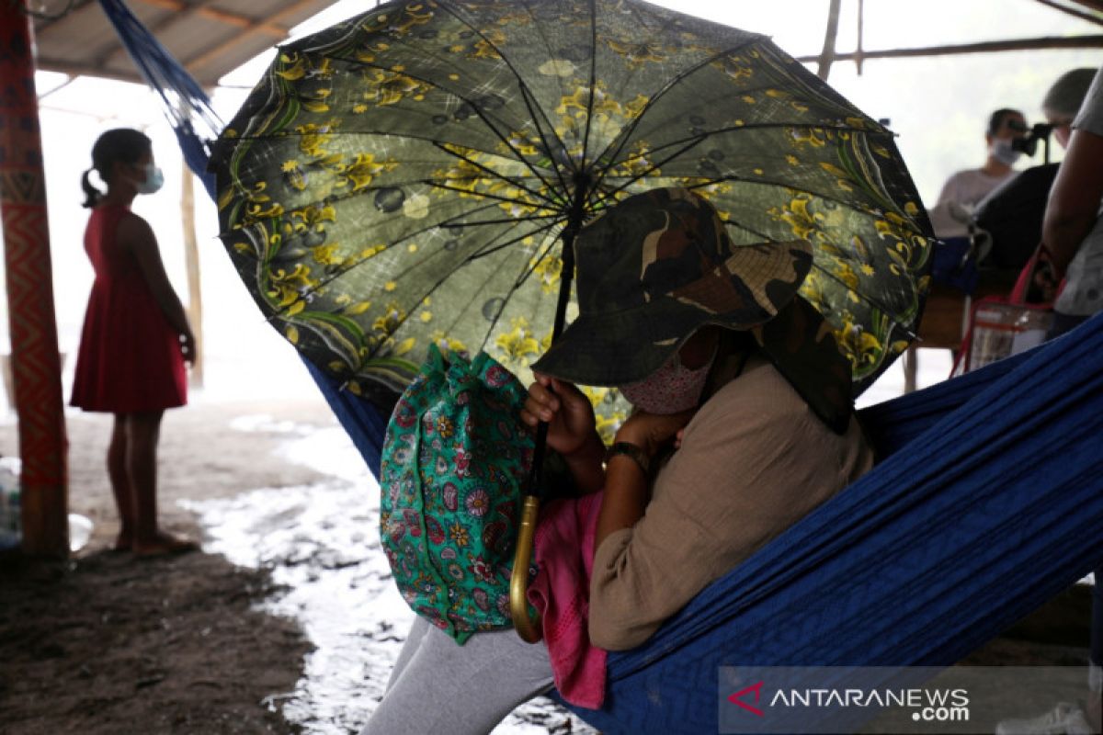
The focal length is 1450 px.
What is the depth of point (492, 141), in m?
2.07
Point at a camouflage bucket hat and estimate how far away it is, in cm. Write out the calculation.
Location: (664, 286)
Edge pixels: (534, 365), (805, 242)
Size in the image = √((805 − 534)² + (365 − 242)²) = 298 px
Real size ≈ 33.9 cm
Distance from the camera = focal length × real size ÷ size in the image = 1450 × 33.9 ÷ 298 = 164.9 cm
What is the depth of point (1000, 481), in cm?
152.5
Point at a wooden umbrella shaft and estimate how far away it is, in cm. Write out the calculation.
Location: (542, 435)
Edge pixels: (523, 639), (579, 176)
Size in the image = √((579 − 523)² + (639 − 176)²) = 466 px
Real size ≈ 54.2 cm
Distance from the camera = focal length × real size ÷ size in the image = 1450 × 54.2 ÷ 466 = 168.6 cm
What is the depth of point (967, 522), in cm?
153.5
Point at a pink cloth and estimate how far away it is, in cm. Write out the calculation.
Location: (568, 596)
Edge pixels: (562, 499), (577, 705)
Size in the image = √((577 − 562)² + (705 − 499)²) = 207 px
Real size ≈ 24.0 cm
Distance from the camera = focal length × real size ÷ size in the image = 1450 × 24.0 ÷ 207 = 168.1 cm
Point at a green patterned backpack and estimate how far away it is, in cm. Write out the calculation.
Location: (454, 491)
Edge pixels: (450, 635), (459, 357)
Size in the image = √((459 − 450)² + (635 − 357)²) = 278 px
Real size ≈ 32.6 cm
Distance from the camera = focal length × real size ÷ size in the image = 1450 × 32.6 ÷ 278 = 170.0 cm
